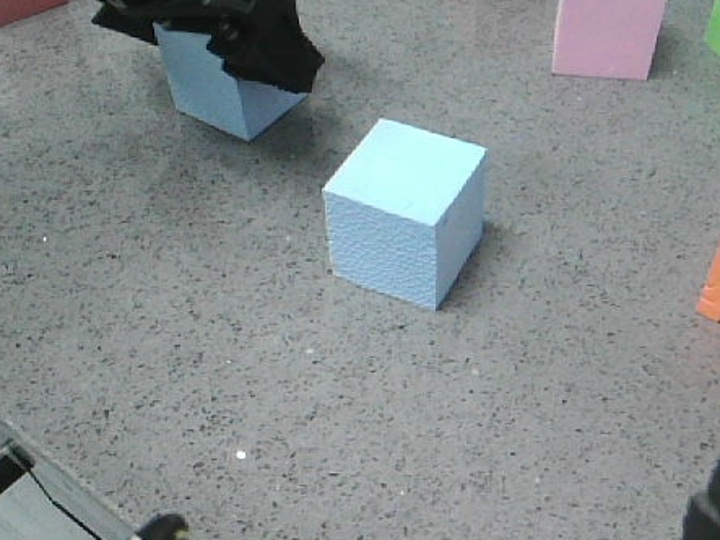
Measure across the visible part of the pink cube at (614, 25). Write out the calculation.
Actual size ≈ 6.2 cm
Opposite edges: (558, 22), (659, 28)
Size in the image = √((659 - 558)² + (28 - 22)²) = 101 px
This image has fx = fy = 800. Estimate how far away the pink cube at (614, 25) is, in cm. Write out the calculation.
Depth = focal length · actual size / size in the image = 800 · 6.2 / 101 = 49.1 cm
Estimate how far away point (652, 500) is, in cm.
33.8
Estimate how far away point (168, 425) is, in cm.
36.1
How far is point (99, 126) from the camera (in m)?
0.500
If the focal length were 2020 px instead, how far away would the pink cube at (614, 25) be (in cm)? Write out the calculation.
Depth = focal length · actual size / size in the image = 2020 · 6.2 / 101 = 124.0 cm
